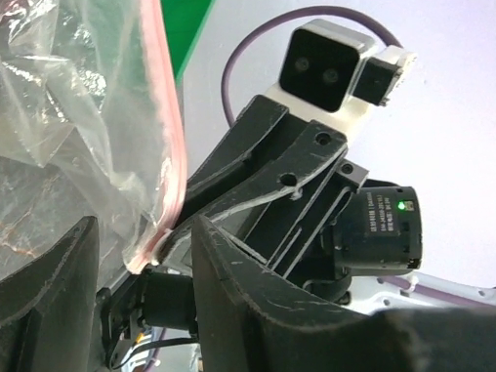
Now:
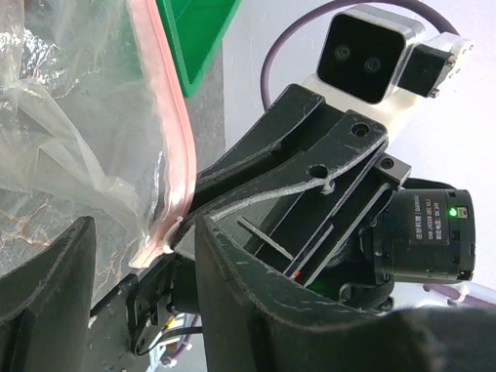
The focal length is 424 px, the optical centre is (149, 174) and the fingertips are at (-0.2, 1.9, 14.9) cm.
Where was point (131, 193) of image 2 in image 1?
[141, 192]
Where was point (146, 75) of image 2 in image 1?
[151, 81]
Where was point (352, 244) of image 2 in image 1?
[314, 242]
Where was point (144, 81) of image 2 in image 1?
[149, 87]
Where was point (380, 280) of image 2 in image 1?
[339, 275]
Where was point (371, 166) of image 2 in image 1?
[333, 172]
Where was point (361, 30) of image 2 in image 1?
[319, 44]
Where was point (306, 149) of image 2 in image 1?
[275, 159]
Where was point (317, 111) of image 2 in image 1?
[283, 121]
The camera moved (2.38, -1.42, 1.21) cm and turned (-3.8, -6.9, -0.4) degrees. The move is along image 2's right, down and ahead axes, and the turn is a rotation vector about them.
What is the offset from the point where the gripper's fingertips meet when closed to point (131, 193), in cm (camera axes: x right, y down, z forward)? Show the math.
Match in image 1: (141, 192)
Lens distortion: small
Without the rotation = (141, 192) rotated by (3.8, 6.9, 0.4) degrees = (192, 164)
Parallax in x = 192 - 131 = 61 px
Pixels from centre = 192 - 149 = 43 px
Depth = (focal length * move right - pixels from centre * move ahead) / parallax = (424 * 2.38 - 43 * 1.21) / 61 = (1009.12 - 52.03) / 61 = 957.09 / 61 = 15.7 cm
Right of the camera = (x - centre x) * depth / focal length = (131 - 149) * 15.7 / 424 = -0.7 cm
Down from the camera = (y - centre y) * depth / focal length = (193 - 174) * 15.7 / 424 = 0.7 cm
Offset = (right, down, depth) - fingertips = (-0.7, 0.7, 15.7) - (-0.2, 1.9, 14.9) = (-0.5, -1.2, 0.8) cm
Between the fingers? maybe
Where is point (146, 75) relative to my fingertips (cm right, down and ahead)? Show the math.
Match in image 1: (151, 81)
Lens distortion: small
Without the rotation = (151, 81) rotated by (3.8, 6.9, 0.4) degrees = (204, 50)
Parallax in x = 204 - 146 = 58 px
Pixels from centre = 204 - 149 = 55 px
Depth = (focal length * move right - pixels from centre * move ahead) / parallax = (424 * 2.38 - 55 * 1.21) / 58 = (1009.12 - 66.55) / 58 = 942.57 / 58 = 16.3 cm
Right of the camera = (x - centre x) * depth / focal length = (146 - 149) * 16.3 / 424 = -0.1 cm
Down from the camera = (y - centre y) * depth / focal length = (75 - 174) * 16.3 / 424 = -3.8 cm
Offset = (right, down, depth) - fingertips = (-0.1, -3.8, 16.3) - (-0.2, 1.9, 14.9) = (0.1, -5.7, 1.4) cm
Between the fingers? no
